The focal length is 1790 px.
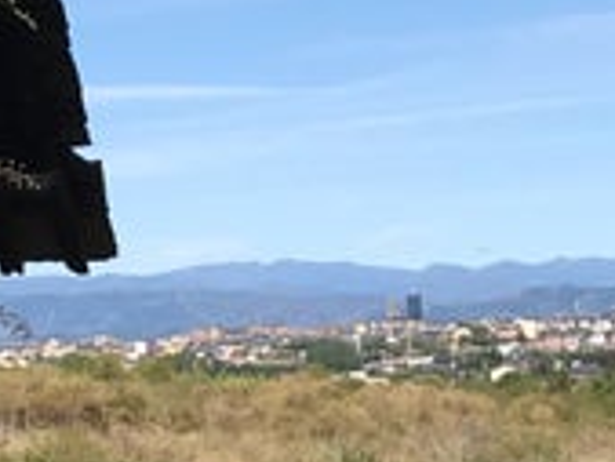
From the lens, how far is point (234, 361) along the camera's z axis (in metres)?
47.4

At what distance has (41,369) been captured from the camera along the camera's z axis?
3306 centimetres

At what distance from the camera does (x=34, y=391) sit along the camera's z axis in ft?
95.8

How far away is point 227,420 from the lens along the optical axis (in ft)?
95.0

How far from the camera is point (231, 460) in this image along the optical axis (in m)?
22.7

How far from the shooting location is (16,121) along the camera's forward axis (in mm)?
8201

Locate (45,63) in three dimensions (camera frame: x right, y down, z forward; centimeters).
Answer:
(-115, -74, 780)

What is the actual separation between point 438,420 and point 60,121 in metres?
21.3

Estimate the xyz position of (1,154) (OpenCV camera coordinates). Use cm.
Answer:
(-145, -36, 843)

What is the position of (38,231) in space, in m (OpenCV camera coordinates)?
(-1.39, 0.00, 9.21)

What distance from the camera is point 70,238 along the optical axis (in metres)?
9.21

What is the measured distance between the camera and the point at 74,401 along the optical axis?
94.1ft

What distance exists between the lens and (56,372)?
32.2 m
